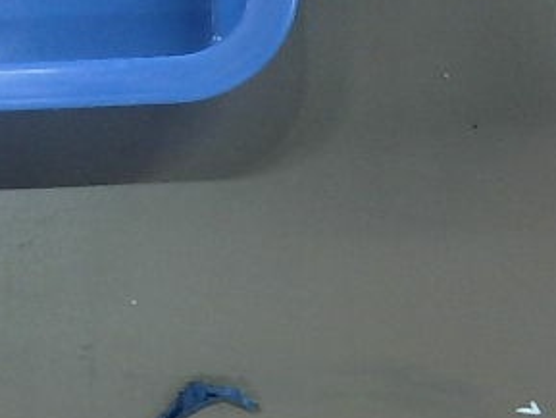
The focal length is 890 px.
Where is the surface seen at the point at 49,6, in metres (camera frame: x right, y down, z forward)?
(-0.075, -0.066, 0.294)

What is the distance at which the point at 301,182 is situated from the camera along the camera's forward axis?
286 millimetres

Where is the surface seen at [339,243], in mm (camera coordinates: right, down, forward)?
(19, 11, 282)

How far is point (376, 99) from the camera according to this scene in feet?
0.96

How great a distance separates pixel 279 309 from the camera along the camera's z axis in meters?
0.28

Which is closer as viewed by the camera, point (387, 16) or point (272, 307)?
point (272, 307)

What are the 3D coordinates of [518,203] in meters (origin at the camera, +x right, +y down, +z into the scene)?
(0.076, -0.002, 0.288)

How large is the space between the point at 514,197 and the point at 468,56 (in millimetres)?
49

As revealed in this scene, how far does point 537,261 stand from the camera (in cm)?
28.4

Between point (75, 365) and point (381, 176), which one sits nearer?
point (75, 365)

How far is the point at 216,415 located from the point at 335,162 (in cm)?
8.8

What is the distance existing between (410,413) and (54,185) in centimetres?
13.1

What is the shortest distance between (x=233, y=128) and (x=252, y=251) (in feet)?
0.13

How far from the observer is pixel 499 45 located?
30.1 cm

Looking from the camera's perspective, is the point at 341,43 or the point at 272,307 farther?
the point at 341,43

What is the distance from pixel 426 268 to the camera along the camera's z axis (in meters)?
0.28

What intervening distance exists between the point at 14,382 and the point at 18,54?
10.5cm

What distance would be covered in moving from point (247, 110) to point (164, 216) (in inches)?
1.71

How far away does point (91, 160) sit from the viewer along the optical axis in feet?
0.93

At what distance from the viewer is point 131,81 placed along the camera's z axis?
0.840 ft

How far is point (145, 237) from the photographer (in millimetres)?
278
